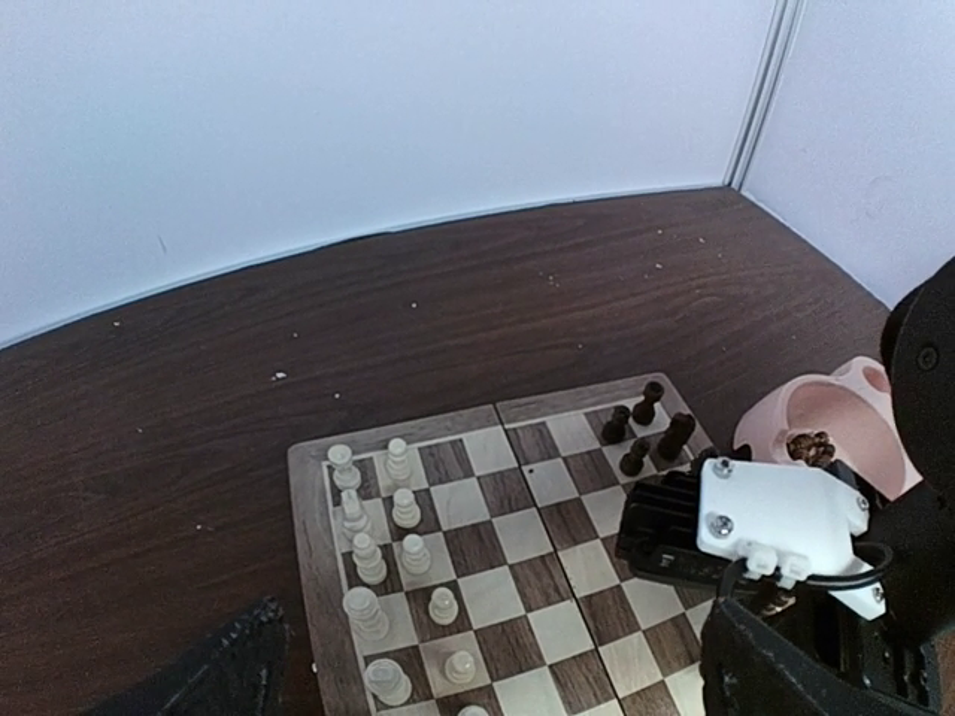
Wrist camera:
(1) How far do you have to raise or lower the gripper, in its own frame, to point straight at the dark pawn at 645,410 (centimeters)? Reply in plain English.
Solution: The gripper's vertical error to the dark pawn at 645,410, expressed in its own frame, is 7.9 centimeters down.
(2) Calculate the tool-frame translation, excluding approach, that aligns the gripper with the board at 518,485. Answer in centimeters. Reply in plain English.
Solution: The in-plane displacement from the gripper axis to the board at 518,485 amounts to 1.4 centimeters right and 10.2 centimeters down.
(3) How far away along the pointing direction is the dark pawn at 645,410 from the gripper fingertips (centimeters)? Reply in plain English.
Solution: The forward distance from the fingertips along the gripper's axis to the dark pawn at 645,410 is 23.7 centimeters.
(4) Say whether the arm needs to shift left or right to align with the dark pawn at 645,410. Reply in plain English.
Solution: With the gripper as reference, the dark pawn at 645,410 sits to the right.
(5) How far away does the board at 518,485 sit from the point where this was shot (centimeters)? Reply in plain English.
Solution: From the viewpoint of this photo, the board at 518,485 is 30.4 centimeters away.
